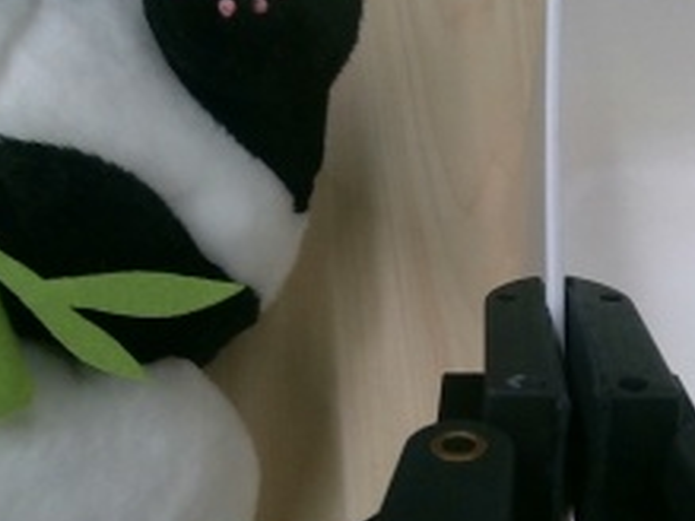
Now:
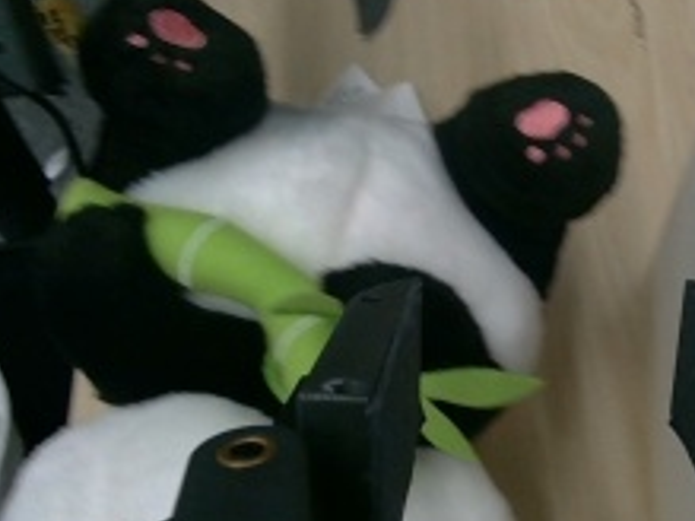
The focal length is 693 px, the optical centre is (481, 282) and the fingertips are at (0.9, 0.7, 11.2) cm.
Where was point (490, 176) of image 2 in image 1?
[177, 34]
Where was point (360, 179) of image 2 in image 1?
[17, 35]
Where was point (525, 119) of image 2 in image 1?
out of view
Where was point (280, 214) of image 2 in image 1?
out of view
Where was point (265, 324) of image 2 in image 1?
out of view
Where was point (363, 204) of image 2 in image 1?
[18, 68]
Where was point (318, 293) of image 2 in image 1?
out of view
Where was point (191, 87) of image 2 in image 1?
out of view
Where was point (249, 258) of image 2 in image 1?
out of view
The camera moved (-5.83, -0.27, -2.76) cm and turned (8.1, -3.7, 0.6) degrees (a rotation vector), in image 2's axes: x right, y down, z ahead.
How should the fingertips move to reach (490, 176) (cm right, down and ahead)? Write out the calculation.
In image 1: (177, 34)
Lens distortion: small
Corrected for the turn = (177, 34) rotated by (-8.1, 3.7, -0.6) degrees = (237, 147)
Parallax in x = 237 - 490 = -253 px
Pixels from centre = 237 - 481 = -244 px
Depth = (focal length * move right - pixels from centre * move ahead) / parallax = (693 * (-5.83) - (-244) * (-2.76)) / (-253) = (-4040.19 - 673.44) / (-253) = -4713.63 / (-253) = 18.6 cm
Right of the camera = (x - centre x) * depth / focal length = (490 - 481) * 18.6 / 693 = 0.2 cm
Down from the camera = (y - centre y) * depth / focal length = (176 - 282) * 18.6 / 693 = -2.8 cm
Offset = (right, down, depth) - fingertips = (0.2, -2.8, 18.6) - (0.9, 0.7, 11.2) = (-0.7, -3.5, 7.4) cm
Between the fingers? no
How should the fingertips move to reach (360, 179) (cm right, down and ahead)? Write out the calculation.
In image 1: (17, 35)
Lens distortion: small
Corrected for the turn = (17, 35) rotated by (-8.1, 3.7, -0.6) degrees = (93, 152)
Parallax in x = 93 - 360 = -267 px
Pixels from centre = 93 - 481 = -388 px
Depth = (focal length * move right - pixels from centre * move ahead) / parallax = (693 * (-5.83) - (-388) * (-2.76)) / (-267) = (-4040.19 - 1070.88) / (-267) = -5111.07 / (-267) = 19.1 cm
Right of the camera = (x - centre x) * depth / focal length = (360 - 481) * 19.1 / 693 = -3.3 cm
Down from the camera = (y - centre y) * depth / focal length = (179 - 282) * 19.1 / 693 = -2.8 cm
Offset = (right, down, depth) - fingertips = (-3.3, -2.8, 19.1) - (0.9, 0.7, 11.2) = (-4.2, -3.5, 7.9) cm
Between the fingers? no
